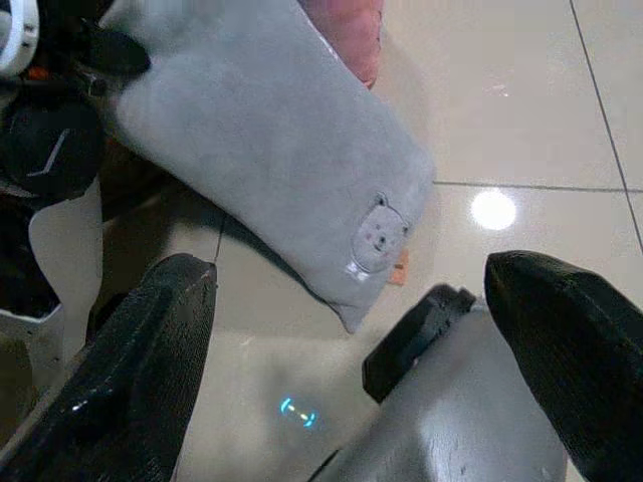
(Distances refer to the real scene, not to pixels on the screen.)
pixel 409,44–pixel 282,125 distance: 0.44 m
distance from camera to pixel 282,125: 0.40 m
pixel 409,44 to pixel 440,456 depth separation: 0.59 m
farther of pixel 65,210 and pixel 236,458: pixel 236,458
